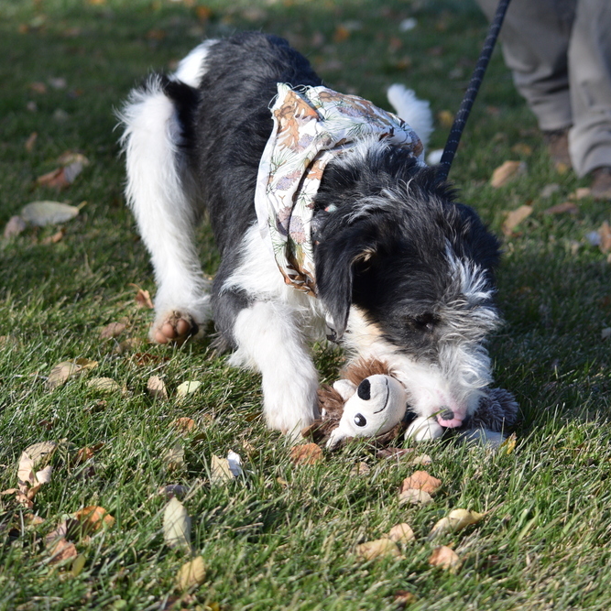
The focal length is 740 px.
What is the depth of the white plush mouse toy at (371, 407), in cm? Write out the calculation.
Edges: (334, 388), (404, 388)
True size ≈ 22.9 cm
Apparent size = 404 − 334 = 70 px
Depth = focal length × true size / apparent size = 740 × 22.9 / 70 = 242.1 cm
